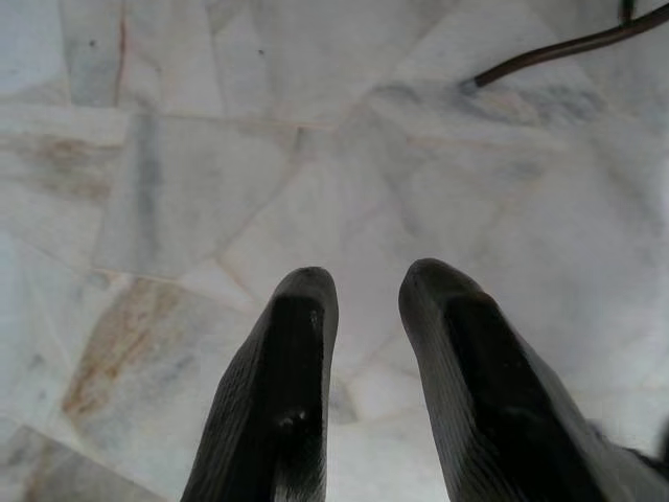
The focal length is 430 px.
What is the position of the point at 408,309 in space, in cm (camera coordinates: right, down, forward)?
(1.5, 1.2, 9.1)

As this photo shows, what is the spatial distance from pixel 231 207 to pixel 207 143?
0.145 m

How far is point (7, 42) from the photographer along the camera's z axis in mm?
955

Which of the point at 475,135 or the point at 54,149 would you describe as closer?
the point at 475,135

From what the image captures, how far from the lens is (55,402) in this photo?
790mm

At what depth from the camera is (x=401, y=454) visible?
662 mm

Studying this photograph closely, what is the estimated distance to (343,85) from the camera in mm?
830

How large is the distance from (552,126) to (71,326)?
0.977 m

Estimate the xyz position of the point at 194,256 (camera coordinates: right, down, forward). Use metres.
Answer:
(-0.271, 0.009, 0.801)

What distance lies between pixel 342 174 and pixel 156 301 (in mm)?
422

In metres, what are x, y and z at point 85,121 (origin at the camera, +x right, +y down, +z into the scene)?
(-0.534, -0.275, 0.886)

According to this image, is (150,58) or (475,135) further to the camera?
(150,58)

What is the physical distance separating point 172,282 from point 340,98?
476mm

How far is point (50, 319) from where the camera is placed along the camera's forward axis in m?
0.823

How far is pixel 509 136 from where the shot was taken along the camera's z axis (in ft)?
2.522

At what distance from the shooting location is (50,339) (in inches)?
32.09

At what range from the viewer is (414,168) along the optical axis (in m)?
0.771

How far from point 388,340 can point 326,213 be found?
0.819 ft

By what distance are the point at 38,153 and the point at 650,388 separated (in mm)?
1204

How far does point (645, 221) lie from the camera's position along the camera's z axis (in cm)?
69.7
